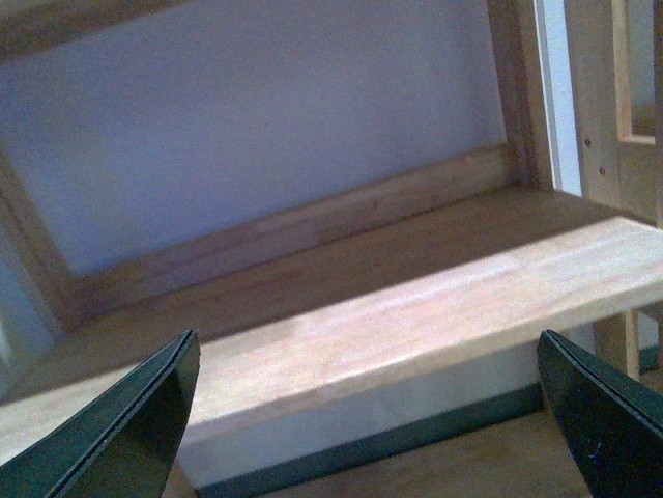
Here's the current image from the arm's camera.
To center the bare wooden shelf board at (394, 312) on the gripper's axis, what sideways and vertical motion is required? right 4.5 centimetres, down 15.1 centimetres
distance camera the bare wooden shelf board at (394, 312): 35.3 centimetres
